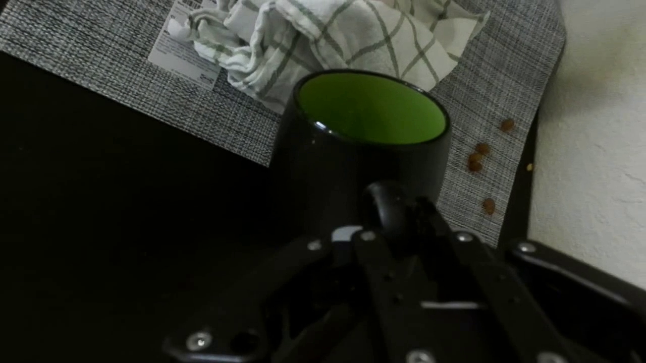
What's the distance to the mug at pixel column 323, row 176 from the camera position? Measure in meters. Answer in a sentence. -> The mug at pixel column 323, row 176 is at a depth of 0.174 m.
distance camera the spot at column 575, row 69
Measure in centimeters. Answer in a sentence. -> The spot at column 575, row 69 lies at roughly 41.1 cm from the camera.
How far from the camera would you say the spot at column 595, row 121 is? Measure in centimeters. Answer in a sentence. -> From where the picture was taken, the spot at column 595, row 121 is about 38.4 cm away.
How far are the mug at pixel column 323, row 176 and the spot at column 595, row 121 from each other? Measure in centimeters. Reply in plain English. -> Straight-line distance, the mug at pixel column 323, row 176 to the spot at column 595, row 121: 35.6 cm.
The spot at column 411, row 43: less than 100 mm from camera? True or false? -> False
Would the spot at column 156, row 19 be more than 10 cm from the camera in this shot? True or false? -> True
